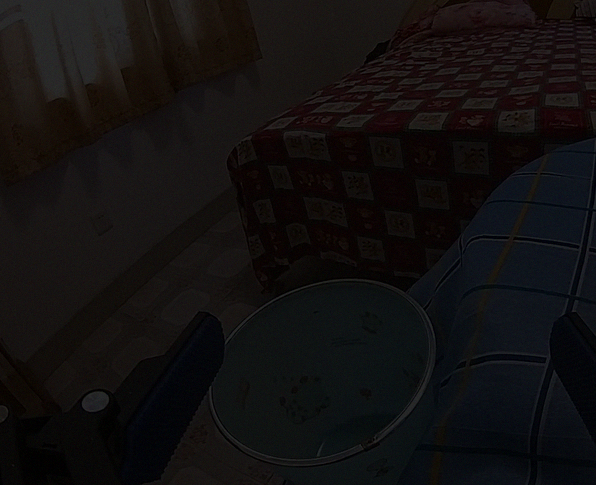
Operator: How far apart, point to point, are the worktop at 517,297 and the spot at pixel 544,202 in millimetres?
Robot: That's roughly 170 mm.
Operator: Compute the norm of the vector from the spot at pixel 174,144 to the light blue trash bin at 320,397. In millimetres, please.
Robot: About 1668 mm.
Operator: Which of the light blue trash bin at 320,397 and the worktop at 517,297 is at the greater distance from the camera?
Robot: The light blue trash bin.
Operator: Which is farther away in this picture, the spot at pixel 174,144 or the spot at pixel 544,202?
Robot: Probably the spot at pixel 174,144.
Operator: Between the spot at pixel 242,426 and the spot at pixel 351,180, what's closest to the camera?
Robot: The nearer one is the spot at pixel 242,426.
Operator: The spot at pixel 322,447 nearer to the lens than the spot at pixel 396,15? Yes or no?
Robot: yes
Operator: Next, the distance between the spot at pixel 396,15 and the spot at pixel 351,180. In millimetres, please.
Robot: 2158 mm
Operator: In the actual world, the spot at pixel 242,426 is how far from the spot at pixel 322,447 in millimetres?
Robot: Looks like 178 mm.
